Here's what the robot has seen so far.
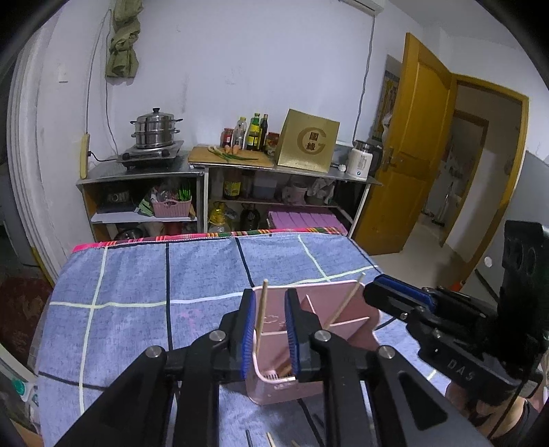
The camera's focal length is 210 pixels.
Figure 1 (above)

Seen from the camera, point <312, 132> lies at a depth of 38 inches.
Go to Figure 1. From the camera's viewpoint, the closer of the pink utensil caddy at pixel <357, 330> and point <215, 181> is the pink utensil caddy at pixel <357, 330>.
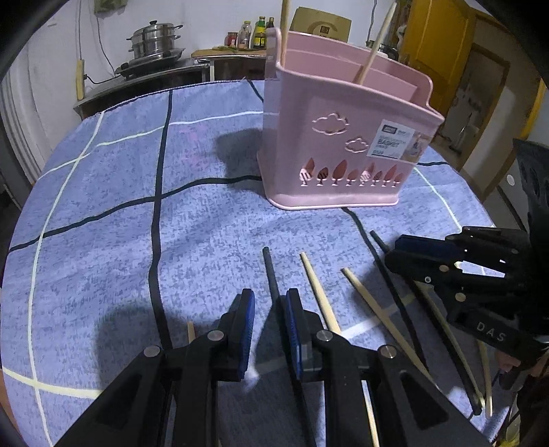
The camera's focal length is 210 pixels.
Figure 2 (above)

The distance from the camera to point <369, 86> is 5 inches.
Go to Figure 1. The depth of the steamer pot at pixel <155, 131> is 34 inches.
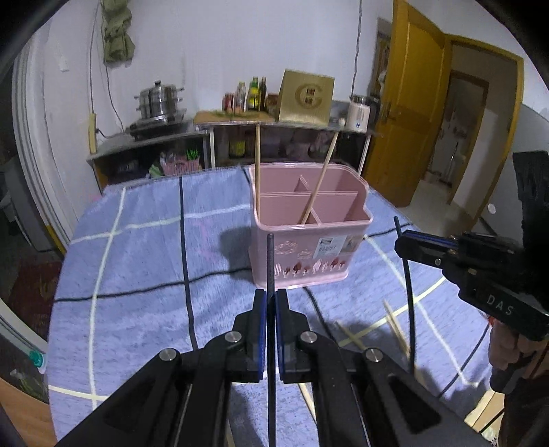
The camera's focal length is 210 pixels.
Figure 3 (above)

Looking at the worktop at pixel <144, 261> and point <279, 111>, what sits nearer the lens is the worktop at pixel <144, 261>.
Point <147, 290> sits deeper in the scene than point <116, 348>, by 3 inches.
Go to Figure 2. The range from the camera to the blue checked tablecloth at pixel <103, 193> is 6 inches.
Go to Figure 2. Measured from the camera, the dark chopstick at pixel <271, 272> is 6 inches away.
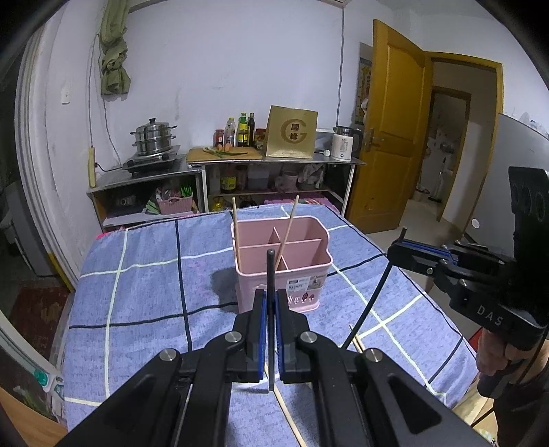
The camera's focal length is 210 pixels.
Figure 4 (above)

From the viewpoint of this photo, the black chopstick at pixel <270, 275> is 4 inches away.
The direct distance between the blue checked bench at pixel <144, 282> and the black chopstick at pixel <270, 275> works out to 15 inches.
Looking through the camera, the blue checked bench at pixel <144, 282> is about 15 inches away.
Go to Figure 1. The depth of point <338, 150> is 51 inches.
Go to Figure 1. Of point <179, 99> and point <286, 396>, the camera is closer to point <286, 396>.
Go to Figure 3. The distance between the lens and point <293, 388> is 8 inches.
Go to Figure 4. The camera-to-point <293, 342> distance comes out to 3 inches.
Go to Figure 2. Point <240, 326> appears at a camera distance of 3 inches.
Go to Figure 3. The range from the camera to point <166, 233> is 14 inches.
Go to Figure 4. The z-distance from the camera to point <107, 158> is 41 inches.
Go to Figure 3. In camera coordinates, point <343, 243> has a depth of 10 inches.
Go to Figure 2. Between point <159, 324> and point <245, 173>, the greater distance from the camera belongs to point <245, 173>.
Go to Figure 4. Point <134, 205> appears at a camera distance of 45 inches.
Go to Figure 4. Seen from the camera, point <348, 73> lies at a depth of 51 inches.
